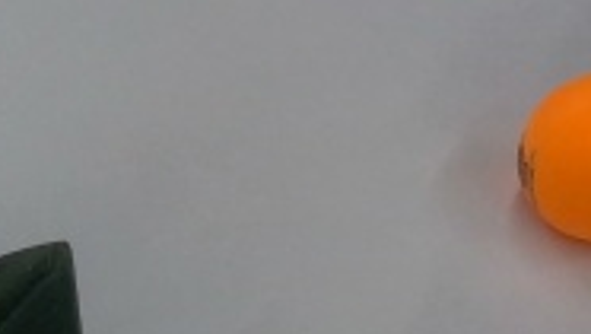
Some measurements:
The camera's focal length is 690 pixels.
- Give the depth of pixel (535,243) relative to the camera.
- Roughly 17.0 cm from the viewpoint.
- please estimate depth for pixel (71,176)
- Looks like 17.4 cm.
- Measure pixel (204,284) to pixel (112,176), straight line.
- I get 4.2 cm.
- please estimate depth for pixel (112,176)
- Roughly 17.5 cm.
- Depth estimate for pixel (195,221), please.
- Roughly 16.7 cm from the viewpoint.
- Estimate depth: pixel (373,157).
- That's 18.9 cm.
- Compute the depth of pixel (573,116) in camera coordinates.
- Around 15.2 cm.
